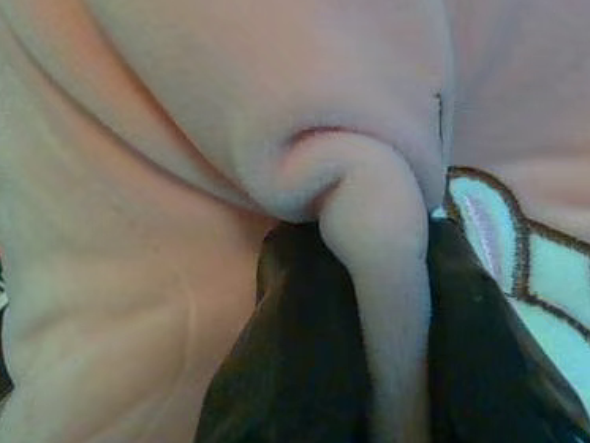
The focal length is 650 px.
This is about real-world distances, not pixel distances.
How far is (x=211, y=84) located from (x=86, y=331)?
0.055m

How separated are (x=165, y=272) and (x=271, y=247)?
1.26 inches

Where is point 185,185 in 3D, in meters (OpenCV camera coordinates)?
(-0.016, -0.005, 0.098)

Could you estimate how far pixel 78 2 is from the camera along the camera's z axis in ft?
0.279

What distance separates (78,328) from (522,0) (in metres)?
0.090

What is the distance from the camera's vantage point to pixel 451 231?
7.2 cm

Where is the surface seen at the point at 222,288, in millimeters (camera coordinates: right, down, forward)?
(-11, 10, 98)

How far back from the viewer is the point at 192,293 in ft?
0.331

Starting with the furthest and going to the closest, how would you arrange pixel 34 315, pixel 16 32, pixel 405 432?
pixel 34 315 → pixel 16 32 → pixel 405 432

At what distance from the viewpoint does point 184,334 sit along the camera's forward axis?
0.099 meters

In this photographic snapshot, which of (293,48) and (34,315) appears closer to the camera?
(293,48)

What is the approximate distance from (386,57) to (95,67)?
40 millimetres

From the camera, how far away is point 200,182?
9.4cm

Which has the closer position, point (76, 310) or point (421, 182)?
point (421, 182)

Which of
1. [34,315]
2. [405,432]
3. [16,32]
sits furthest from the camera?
[34,315]

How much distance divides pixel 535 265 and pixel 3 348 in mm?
101

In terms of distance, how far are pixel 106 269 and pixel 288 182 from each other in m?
0.049

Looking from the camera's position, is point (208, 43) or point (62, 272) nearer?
point (208, 43)

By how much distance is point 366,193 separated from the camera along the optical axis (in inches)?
2.68

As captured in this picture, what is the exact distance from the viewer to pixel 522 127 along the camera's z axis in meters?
0.106

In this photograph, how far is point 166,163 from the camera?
94mm

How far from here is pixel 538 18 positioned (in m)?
0.097

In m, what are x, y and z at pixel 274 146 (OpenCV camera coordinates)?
(-0.002, -0.009, 0.074)
